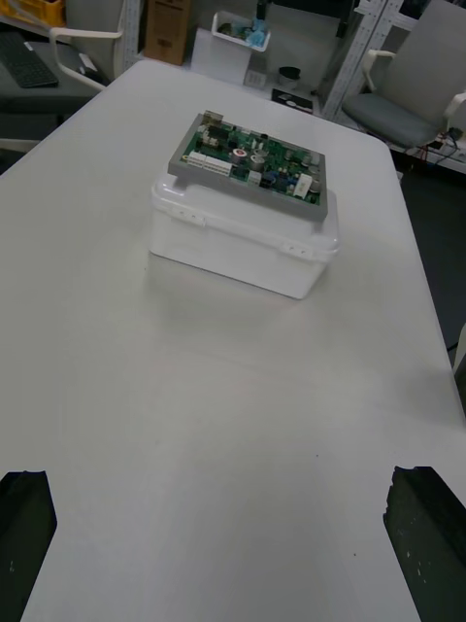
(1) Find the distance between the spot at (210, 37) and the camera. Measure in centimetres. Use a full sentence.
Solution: The z-distance from the camera to the spot at (210, 37) is 228.8 centimetres.
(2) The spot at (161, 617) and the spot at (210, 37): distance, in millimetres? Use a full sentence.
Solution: The straight-line distance between the spot at (161, 617) and the spot at (210, 37) is 2752 millimetres.
